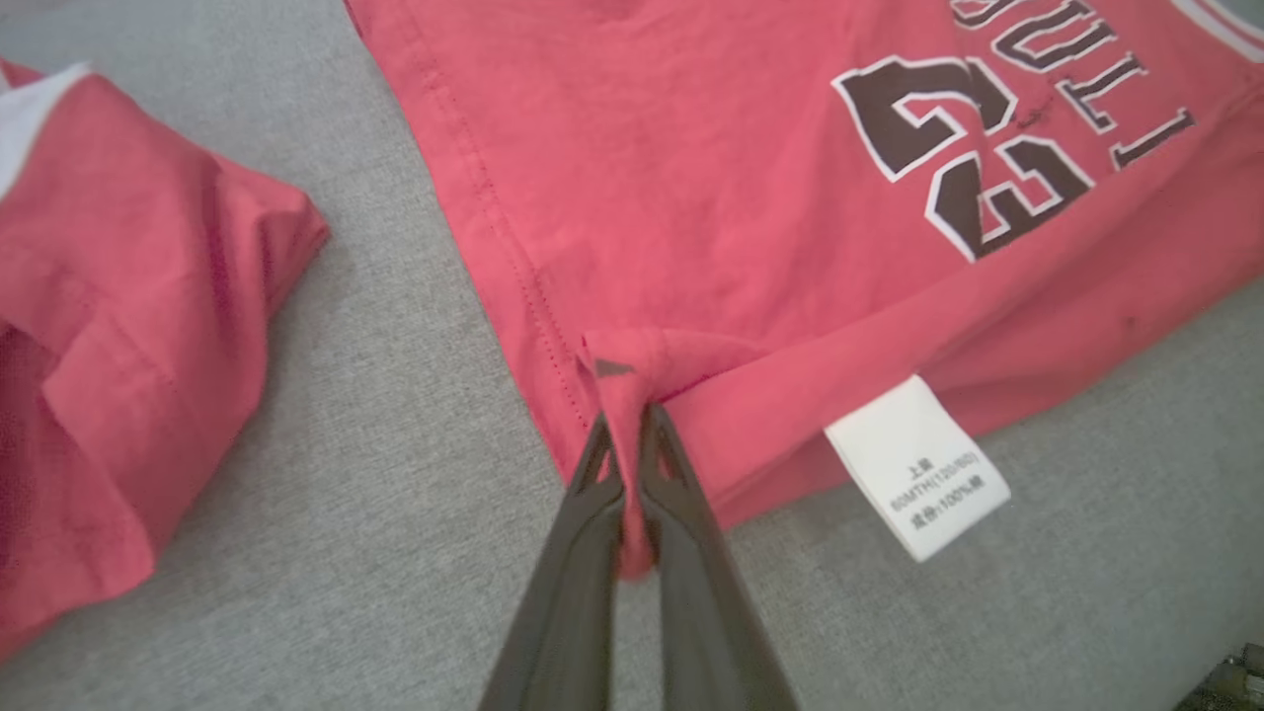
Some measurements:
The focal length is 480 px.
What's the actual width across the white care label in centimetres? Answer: 2.6
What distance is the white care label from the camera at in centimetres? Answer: 9.9
